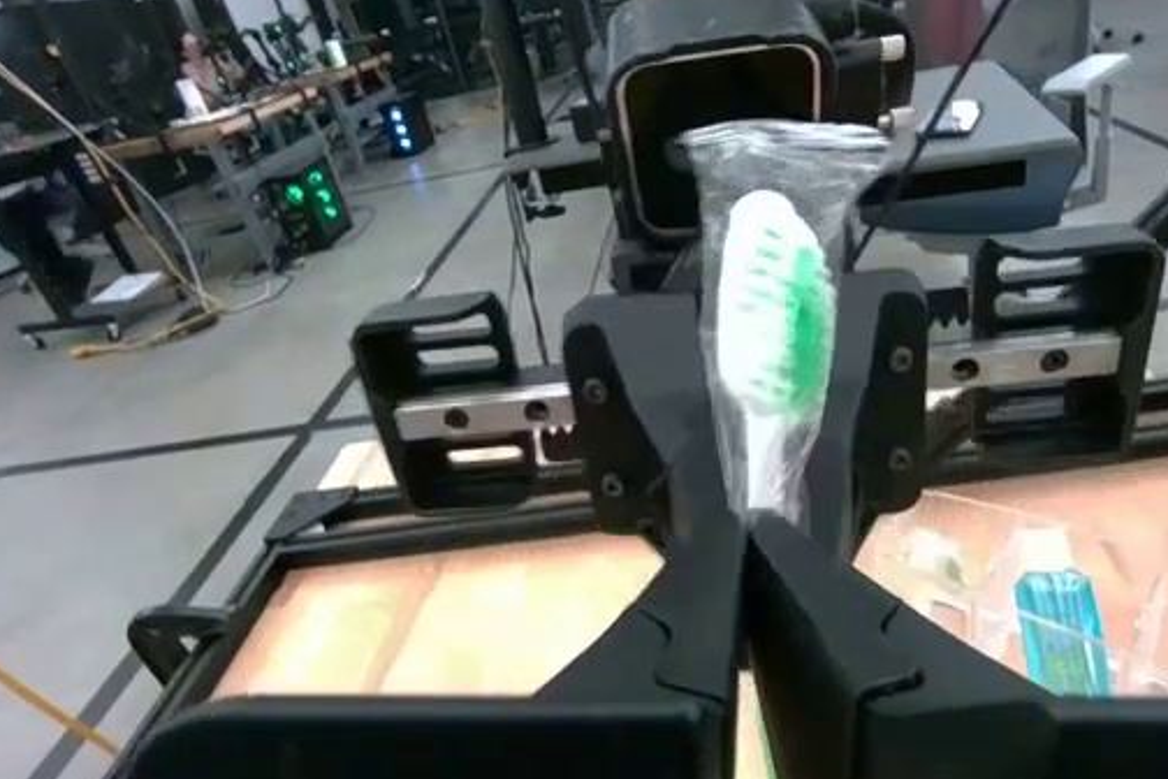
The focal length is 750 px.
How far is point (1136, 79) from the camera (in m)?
4.225
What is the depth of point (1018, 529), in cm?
50.1
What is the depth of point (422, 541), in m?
0.590
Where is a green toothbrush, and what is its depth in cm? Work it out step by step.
Pixel: (777, 293)
Opposite edges: (718, 350), (831, 357)
Size in pixels = √((831 - 718)² + (357 - 350)²) = 113 px
Real size ≈ 1.9 cm
Depth = focal length × real size / size in pixels = 750 × 1.9 / 113 = 12.6 cm
